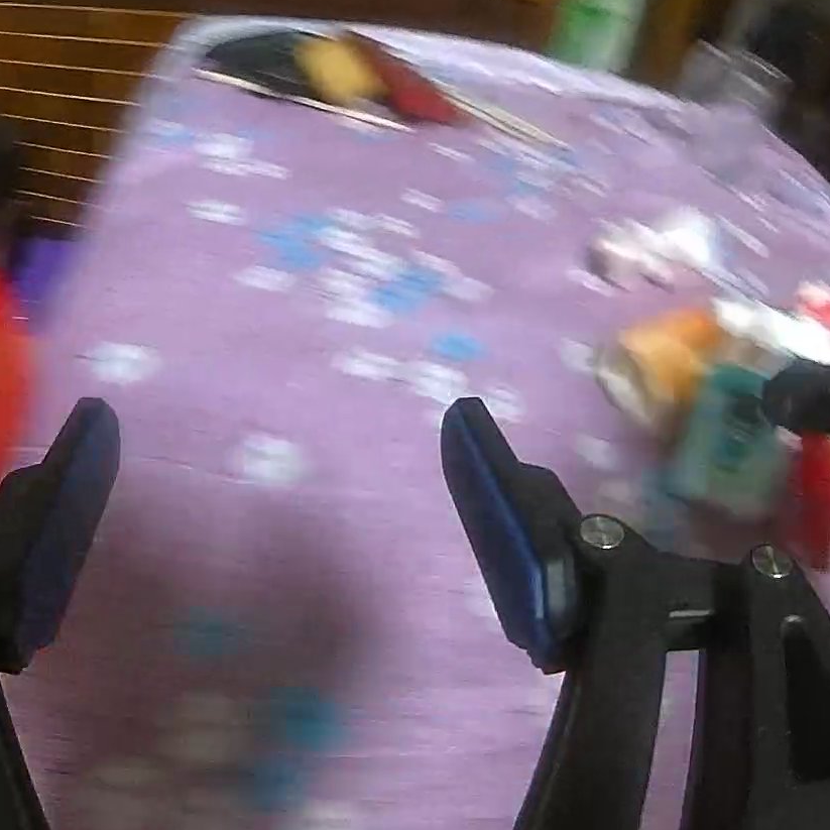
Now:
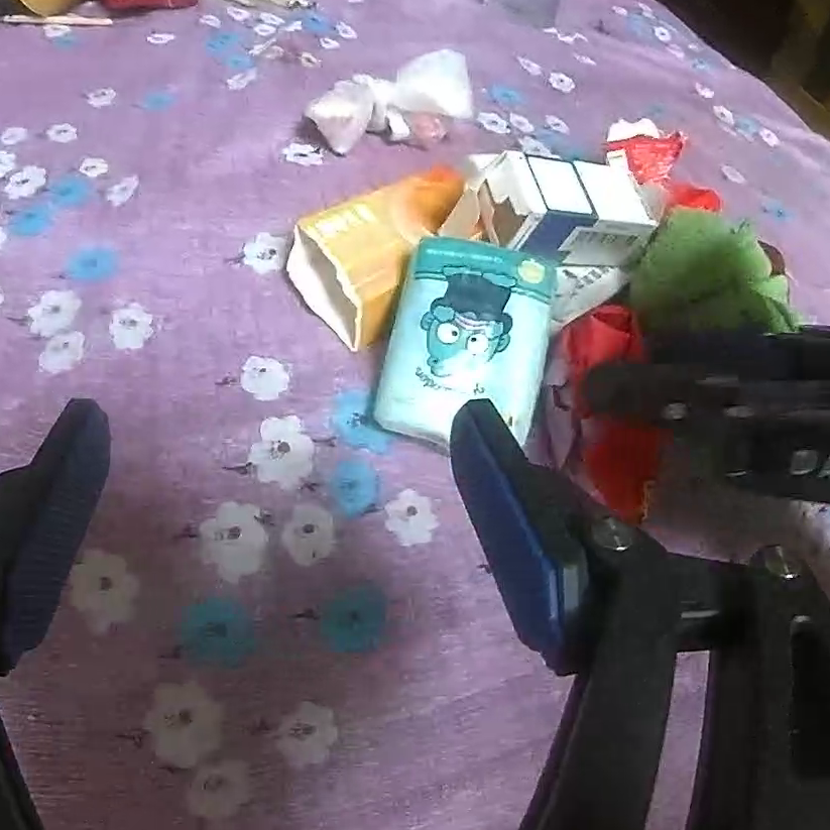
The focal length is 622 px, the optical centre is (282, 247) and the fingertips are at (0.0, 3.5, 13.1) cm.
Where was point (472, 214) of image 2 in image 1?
[745, 350]
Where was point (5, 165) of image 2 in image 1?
[351, 244]
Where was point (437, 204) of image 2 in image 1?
[692, 336]
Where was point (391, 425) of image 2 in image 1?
[691, 493]
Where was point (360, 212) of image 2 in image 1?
[663, 337]
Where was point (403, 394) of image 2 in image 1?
[700, 475]
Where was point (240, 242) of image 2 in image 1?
[568, 348]
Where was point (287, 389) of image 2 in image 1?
[616, 463]
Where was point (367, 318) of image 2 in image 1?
[667, 416]
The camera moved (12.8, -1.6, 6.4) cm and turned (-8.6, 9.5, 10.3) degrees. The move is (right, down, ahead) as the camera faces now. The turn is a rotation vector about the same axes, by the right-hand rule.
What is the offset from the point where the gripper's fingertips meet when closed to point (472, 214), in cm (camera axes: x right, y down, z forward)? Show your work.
Same point in image 1: (745, 350)
Lens distortion: too large to triangulate
Depth by eye ≈ 25.3 cm
Right of the camera ≈ 8.0 cm
Down from the camera ≈ -1.4 cm
From the fingertips = (right, down, depth) − fingertips = (8.0, -1.4, 25.3) − (0.0, 3.5, 13.1) = (8.0, -4.9, 12.2) cm
Between the fingers? no
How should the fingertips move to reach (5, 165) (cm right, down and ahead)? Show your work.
Same point in image 1: (351, 244)
Lens distortion: too large to triangulate
Depth by eye ≈ 31.5 cm
Right of the camera ≈ -15.2 cm
Down from the camera ≈ -4.5 cm
From the fingertips = (right, down, depth) − fingertips = (-15.2, -4.5, 31.5) − (0.0, 3.5, 13.1) = (-15.2, -8.0, 18.4) cm
Between the fingers? no
